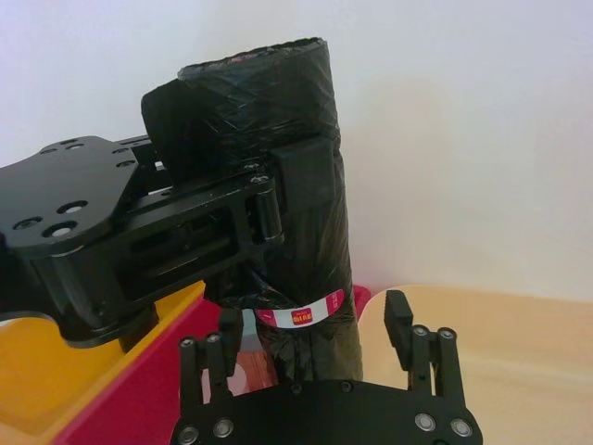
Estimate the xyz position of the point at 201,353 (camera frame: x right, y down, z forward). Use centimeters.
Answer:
(-3.3, 4.5, 12.4)

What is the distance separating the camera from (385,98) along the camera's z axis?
32.1cm

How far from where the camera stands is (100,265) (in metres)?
0.09

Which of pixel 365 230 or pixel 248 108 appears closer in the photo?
pixel 248 108

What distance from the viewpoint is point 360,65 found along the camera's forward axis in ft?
1.03

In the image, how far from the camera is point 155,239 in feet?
0.33

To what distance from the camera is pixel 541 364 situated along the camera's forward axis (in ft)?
1.15

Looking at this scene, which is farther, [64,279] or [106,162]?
[106,162]

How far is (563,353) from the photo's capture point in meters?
0.34

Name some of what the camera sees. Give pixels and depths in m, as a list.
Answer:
- label [302, 315]: 0.137 m

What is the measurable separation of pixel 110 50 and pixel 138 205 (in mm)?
389

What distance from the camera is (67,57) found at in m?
0.43

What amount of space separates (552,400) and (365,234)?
8.91 inches

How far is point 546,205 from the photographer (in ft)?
1.02

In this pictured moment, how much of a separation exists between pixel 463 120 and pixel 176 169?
0.866ft

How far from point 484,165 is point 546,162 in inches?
1.81

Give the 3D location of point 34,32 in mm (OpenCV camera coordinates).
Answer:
(-309, -223, 424)
